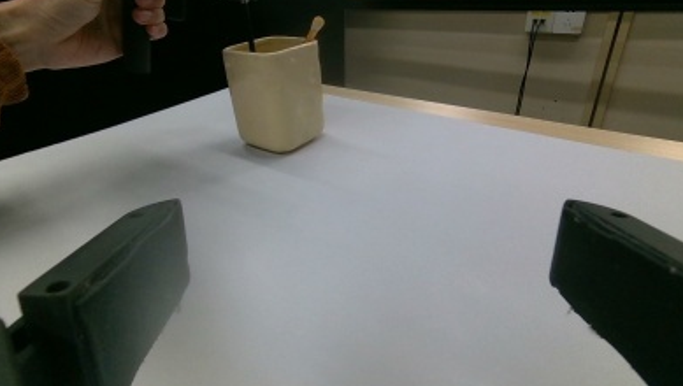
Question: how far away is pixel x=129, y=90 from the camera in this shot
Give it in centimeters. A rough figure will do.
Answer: 82

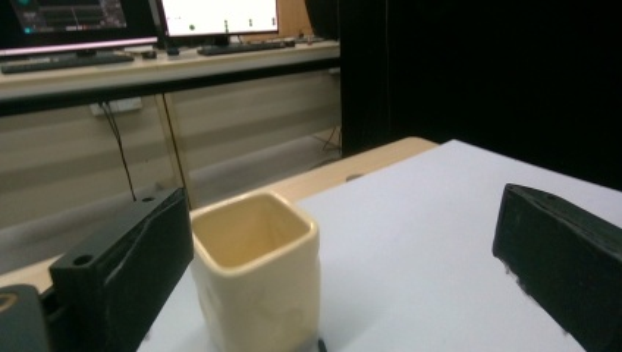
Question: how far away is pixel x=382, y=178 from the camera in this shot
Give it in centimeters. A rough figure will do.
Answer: 53

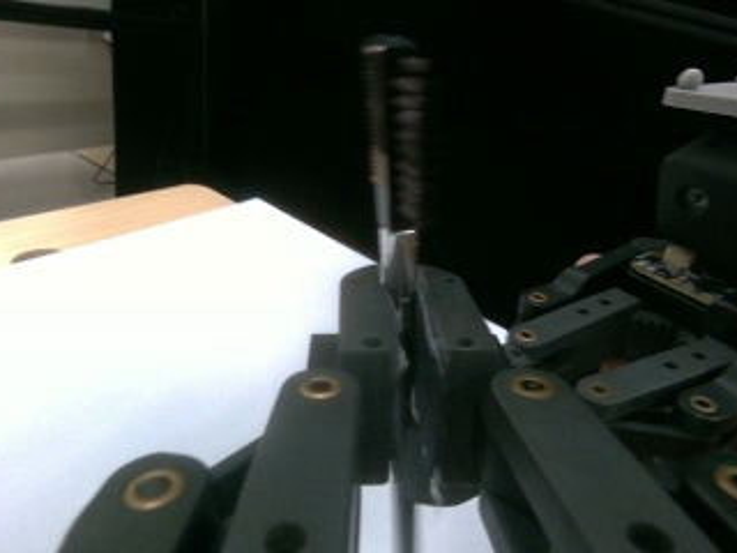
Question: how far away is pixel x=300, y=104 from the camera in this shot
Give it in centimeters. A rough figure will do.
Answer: 121

